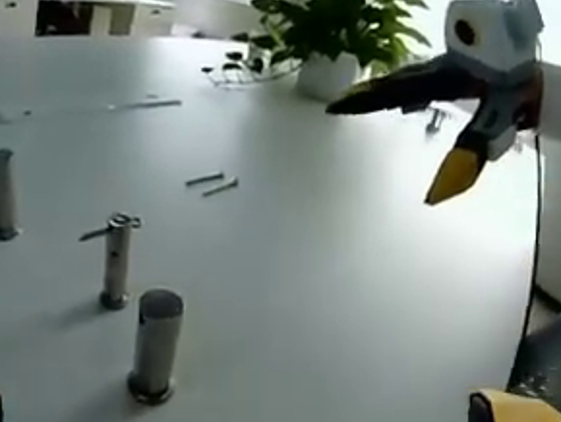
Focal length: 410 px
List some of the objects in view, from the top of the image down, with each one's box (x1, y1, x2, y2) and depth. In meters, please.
metal cylinder: [101, 213, 139, 310], 0.244 m
metal cylinder: [128, 288, 184, 405], 0.168 m

